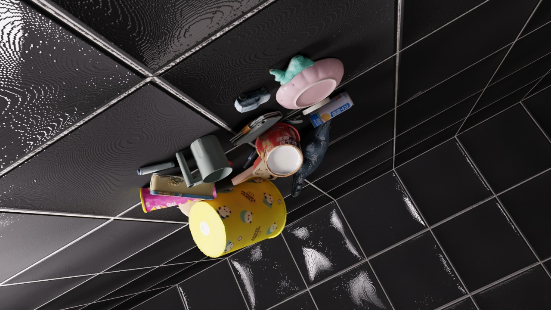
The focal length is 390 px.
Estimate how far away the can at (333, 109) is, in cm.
118.2
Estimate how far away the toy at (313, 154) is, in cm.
135.6
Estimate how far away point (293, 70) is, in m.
0.874
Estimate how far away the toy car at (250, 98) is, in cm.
93.7
